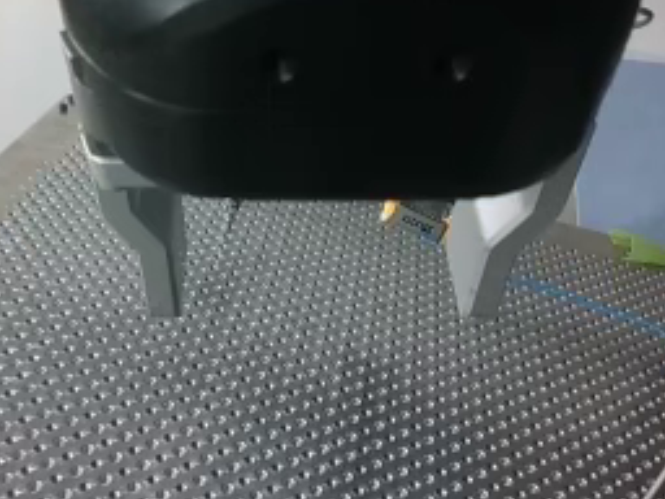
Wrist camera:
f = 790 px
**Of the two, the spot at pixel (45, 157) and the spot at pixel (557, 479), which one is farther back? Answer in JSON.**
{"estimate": "spot at pixel (45, 157)"}

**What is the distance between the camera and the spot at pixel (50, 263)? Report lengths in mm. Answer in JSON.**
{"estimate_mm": 688}

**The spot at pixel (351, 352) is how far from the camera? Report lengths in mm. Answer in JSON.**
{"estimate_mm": 691}

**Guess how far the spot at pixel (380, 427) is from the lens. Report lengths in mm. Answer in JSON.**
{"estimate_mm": 621}

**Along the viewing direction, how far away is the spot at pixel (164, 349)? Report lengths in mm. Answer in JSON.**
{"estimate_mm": 633}

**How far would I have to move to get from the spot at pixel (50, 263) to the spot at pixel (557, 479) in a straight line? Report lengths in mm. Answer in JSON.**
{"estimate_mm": 458}

